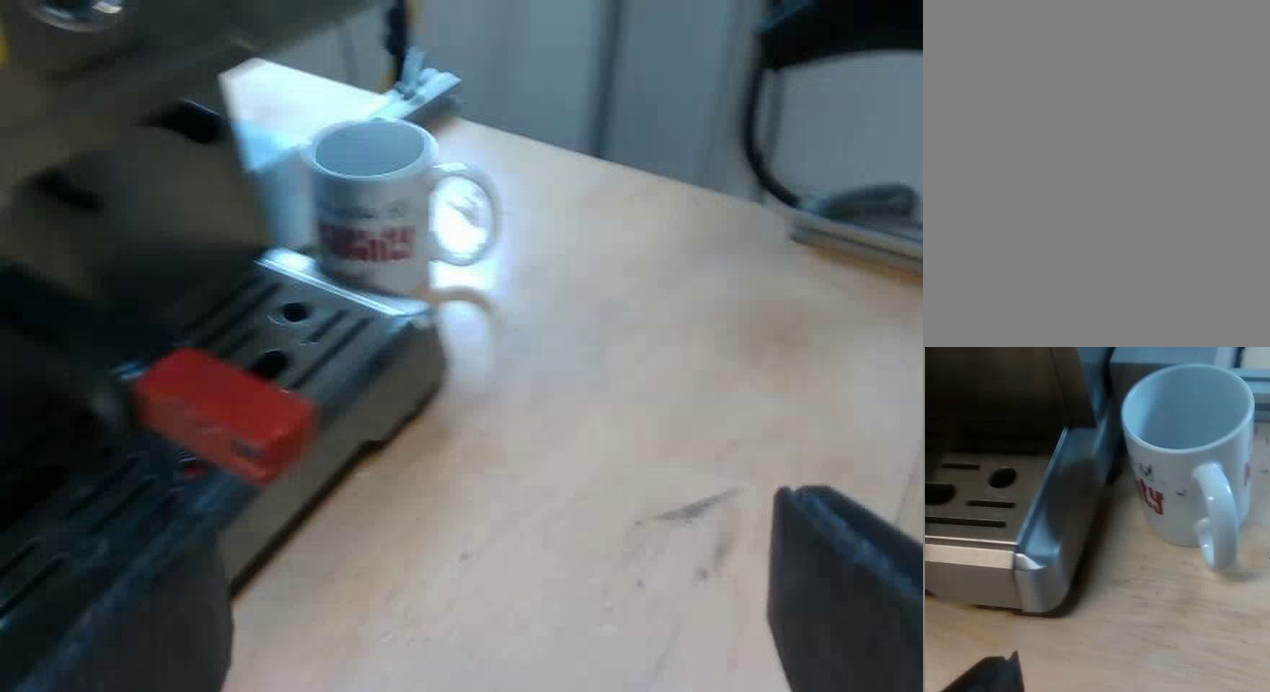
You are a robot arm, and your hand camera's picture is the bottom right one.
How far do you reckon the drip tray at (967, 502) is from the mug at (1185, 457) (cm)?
About 15cm apart.
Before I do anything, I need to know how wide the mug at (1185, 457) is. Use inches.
My estimate is 3in.
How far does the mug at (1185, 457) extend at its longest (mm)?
Looks like 122mm.
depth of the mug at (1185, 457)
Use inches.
Around 12in.
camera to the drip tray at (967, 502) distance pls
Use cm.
It's about 36cm away.
